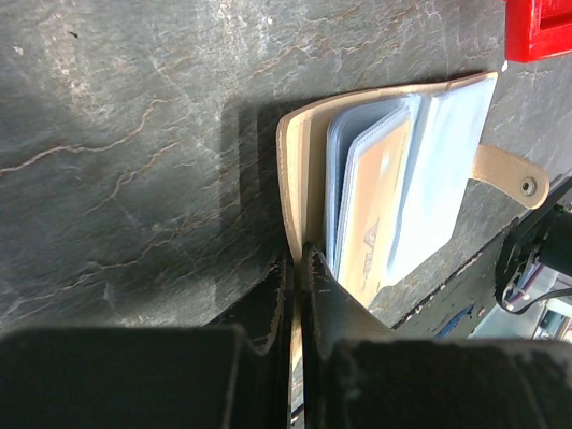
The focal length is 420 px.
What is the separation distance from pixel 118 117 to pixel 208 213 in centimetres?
3.8

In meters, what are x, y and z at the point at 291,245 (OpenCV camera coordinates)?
(0.002, 0.010, 0.137)

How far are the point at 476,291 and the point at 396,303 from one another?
0.158 metres

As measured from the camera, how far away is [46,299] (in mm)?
98

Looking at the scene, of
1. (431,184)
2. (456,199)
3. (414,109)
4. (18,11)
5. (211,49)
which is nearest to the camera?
(18,11)

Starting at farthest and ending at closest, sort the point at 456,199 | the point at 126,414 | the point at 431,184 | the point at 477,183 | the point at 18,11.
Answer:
the point at 477,183 > the point at 456,199 > the point at 431,184 > the point at 18,11 > the point at 126,414

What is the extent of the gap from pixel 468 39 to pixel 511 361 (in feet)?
0.614

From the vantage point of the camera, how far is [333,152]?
0.132 metres

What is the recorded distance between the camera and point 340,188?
140mm

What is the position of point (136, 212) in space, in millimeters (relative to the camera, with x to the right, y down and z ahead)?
(-37, -1, 105)

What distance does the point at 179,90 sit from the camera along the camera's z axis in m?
0.099

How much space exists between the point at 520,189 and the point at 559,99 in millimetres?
168

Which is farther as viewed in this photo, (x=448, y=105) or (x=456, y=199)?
(x=456, y=199)

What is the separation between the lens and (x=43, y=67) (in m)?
0.078

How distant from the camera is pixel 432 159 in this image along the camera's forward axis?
0.606ft

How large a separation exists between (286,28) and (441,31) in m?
0.085

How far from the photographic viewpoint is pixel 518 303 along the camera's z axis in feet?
1.471

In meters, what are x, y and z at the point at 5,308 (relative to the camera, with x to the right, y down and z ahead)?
(-0.060, 0.020, 0.093)

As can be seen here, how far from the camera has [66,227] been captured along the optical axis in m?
0.094

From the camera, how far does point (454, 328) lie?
356mm

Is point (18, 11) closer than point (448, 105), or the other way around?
point (18, 11)

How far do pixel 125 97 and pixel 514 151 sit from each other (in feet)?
0.942

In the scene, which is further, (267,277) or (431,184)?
(431,184)
